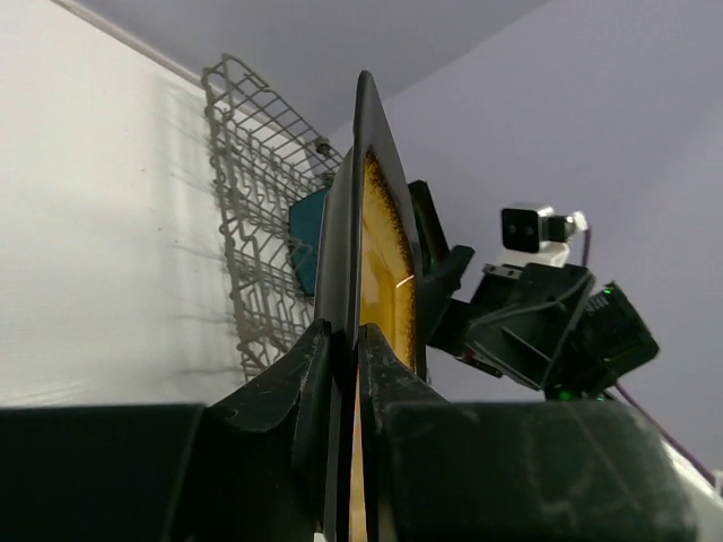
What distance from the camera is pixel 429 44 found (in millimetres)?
811

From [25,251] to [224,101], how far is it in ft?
1.485

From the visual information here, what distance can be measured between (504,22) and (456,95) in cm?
15.3

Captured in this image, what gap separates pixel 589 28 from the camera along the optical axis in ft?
2.553

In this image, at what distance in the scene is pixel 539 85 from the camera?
809 mm

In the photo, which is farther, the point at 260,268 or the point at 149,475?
the point at 260,268

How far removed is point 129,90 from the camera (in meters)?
0.521

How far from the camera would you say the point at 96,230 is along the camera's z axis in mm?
401

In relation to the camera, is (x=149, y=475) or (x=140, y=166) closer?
(x=149, y=475)

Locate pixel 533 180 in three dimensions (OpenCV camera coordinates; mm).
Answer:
(309, -178, 805)

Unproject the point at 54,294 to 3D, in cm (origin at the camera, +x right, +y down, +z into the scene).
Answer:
(-24.3, 1.3, 34.3)

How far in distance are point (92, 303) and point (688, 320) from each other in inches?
32.02

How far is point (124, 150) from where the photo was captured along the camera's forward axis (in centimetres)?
47.3

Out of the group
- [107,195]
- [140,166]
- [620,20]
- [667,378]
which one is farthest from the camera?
[620,20]

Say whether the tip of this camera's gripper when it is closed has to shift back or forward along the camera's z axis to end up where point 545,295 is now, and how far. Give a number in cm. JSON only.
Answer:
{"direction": "forward", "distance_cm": 19.0}

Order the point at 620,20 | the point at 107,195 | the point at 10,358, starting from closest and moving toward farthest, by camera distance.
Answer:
1. the point at 10,358
2. the point at 107,195
3. the point at 620,20

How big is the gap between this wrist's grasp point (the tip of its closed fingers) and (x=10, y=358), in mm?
282

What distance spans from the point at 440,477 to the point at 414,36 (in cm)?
87.1

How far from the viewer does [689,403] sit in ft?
2.257

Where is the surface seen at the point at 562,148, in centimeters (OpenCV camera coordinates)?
(35.4, -23.1, 78.7)

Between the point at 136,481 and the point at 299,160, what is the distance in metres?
0.887

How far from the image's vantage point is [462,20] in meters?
0.785

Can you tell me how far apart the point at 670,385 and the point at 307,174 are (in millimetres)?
737

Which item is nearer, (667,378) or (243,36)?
(243,36)

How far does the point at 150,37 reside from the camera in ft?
1.959

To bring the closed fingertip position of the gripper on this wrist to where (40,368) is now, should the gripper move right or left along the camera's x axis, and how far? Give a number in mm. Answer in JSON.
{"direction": "left", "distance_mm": 226}

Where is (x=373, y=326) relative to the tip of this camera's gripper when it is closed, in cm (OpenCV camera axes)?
(0.8, -0.1, -1.8)
